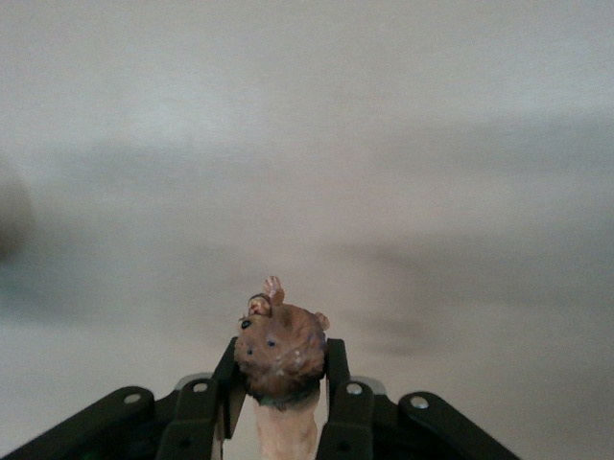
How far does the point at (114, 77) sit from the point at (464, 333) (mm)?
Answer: 309 millimetres
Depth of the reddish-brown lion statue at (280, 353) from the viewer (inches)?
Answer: 4.7 inches
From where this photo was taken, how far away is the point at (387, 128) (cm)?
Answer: 24.0 centimetres
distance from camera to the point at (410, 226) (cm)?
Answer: 25.4 centimetres
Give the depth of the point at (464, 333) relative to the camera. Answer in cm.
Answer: 26.8 centimetres
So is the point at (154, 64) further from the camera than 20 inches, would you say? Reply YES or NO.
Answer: NO
